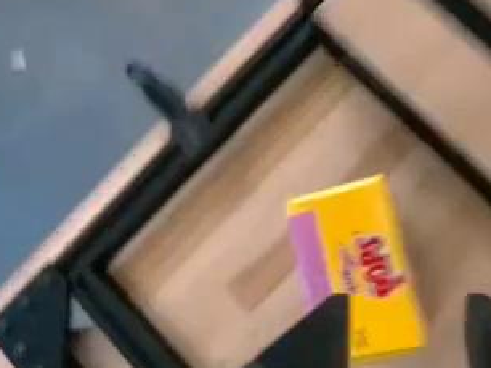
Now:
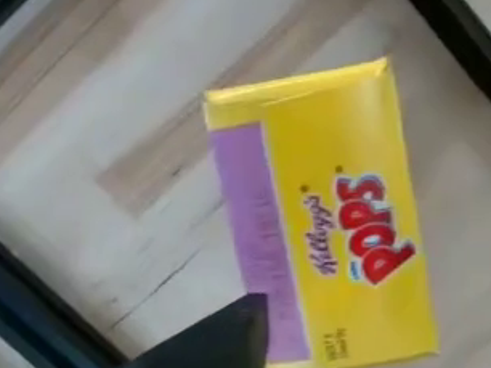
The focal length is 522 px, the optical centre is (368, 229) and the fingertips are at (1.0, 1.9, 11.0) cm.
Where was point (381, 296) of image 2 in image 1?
[385, 307]
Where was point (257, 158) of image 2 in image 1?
[315, 232]
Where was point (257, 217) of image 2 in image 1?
[313, 263]
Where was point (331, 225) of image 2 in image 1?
[354, 264]
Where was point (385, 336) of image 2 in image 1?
[390, 334]
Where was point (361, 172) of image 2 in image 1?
[370, 234]
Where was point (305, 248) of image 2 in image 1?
[340, 278]
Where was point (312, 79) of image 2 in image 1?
[343, 190]
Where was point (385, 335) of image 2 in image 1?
[390, 333]
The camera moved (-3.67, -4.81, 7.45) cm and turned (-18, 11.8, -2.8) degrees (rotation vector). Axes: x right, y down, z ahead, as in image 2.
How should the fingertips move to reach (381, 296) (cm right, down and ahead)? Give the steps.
Match in image 1: (385, 307)
Lens distortion: small
Corrected for the turn = (385, 307) rotated by (18, -11.8, 2.8) degrees = (276, 139)
Parallax in y = 139 - 296 = -157 px
Pixels from centre = 139 - 229 = -90 px
Depth = (focal length × move down - pixels from centre × move ahead) / parallax = (522 × (-4.81) - (-90) × 7.45) / (-157) = (-2510.82 - (-670.5)) / (-157) = -1840.32 / (-157) = 11.7 cm
Right of the camera = (x - centre x) × depth / focal length = (381 - 368) × 11.7 / 522 = 0.3 cm
Down from the camera = (y - centre y) × depth / focal length = (296 - 229) × 11.7 / 522 = 1.5 cm
From the fingertips = (right, down, depth) - fingertips = (0.3, 1.5, 11.7) - (1.0, 1.9, 11.0) = (-0.7, -0.4, 0.7) cm
Between the fingers? maybe
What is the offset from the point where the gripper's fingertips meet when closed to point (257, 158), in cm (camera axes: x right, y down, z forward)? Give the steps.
Match in image 1: (315, 232)
Lens distortion: small
Corrected for the turn = (315, 232) rotated by (18, -11.8, 2.8) degrees = (200, 53)
Parallax in y = 53 - 158 = -105 px
Pixels from centre = 53 - 229 = -176 px
Depth = (focal length × move down - pixels from centre × move ahead) / parallax = (522 × (-4.81) - (-176) × 7.45) / (-105) = (-2510.82 - (-1311.2)) / (-105) = -1199.62 / (-105) = 11.4 cm
Right of the camera = (x - centre x) × depth / focal length = (257 - 368) × 11.4 / 522 = -2.4 cm
Down from the camera = (y - centre y) × depth / focal length = (158 - 229) × 11.4 / 522 = -1.6 cm
From the fingertips = (right, down, depth) - fingertips = (-2.4, -1.6, 11.4) - (1.0, 1.9, 11.0) = (-3.4, -3.5, 0.4) cm
Between the fingers? no
